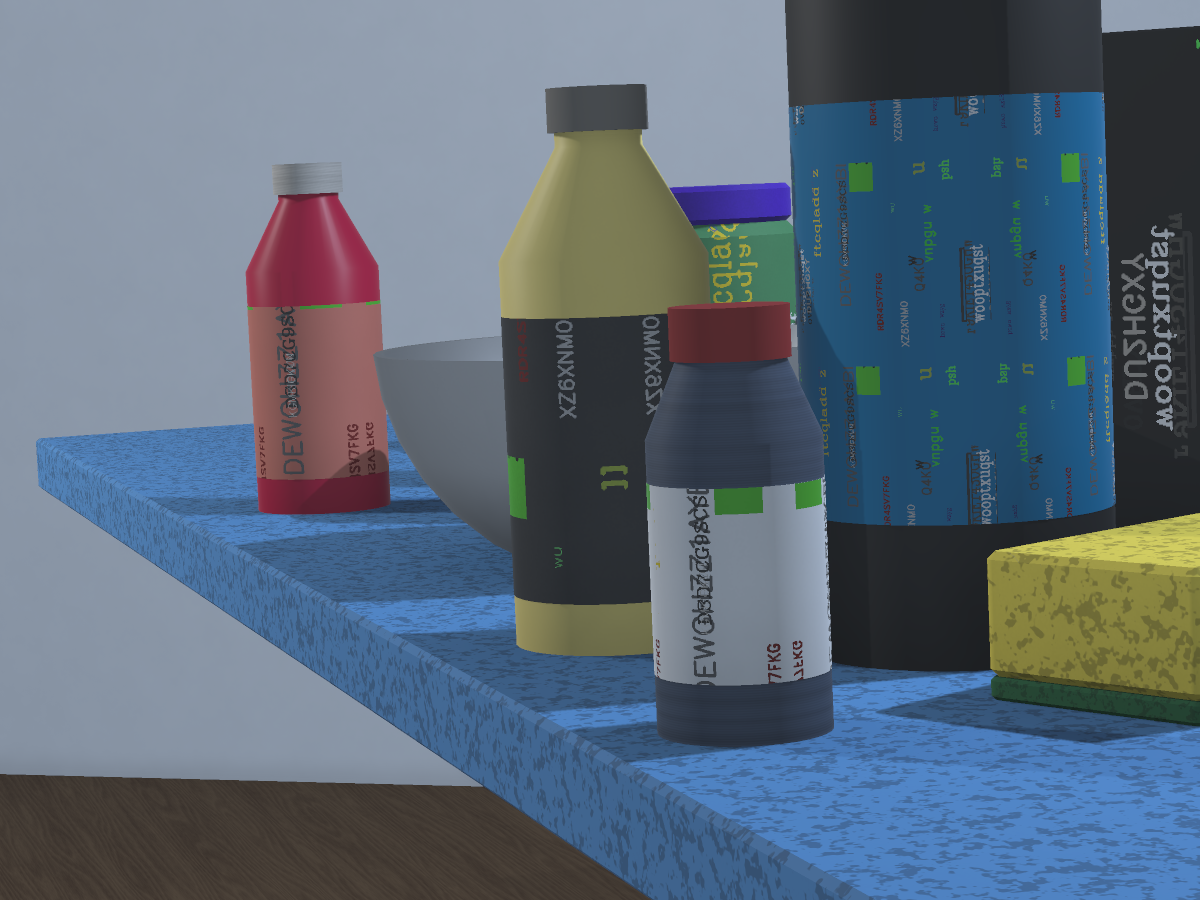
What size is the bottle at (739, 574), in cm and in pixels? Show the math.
True span ≈ 10.7 cm
Edges: (728, 303), (746, 746)
Span in the image = √((746 - 728)² + (746 - 303)²) = 443 px
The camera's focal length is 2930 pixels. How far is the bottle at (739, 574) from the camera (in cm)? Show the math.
Depth = focal length · true span / span in the image = 2930 · 10.7 / 443 = 70.8 cm
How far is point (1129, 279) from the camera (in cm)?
100.7
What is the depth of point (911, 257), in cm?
78.7
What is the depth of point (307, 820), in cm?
404.7
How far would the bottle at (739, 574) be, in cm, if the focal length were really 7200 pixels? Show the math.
Depth = focal length · true span / span in the image = 7200 · 10.7 / 443 = 173.9 cm
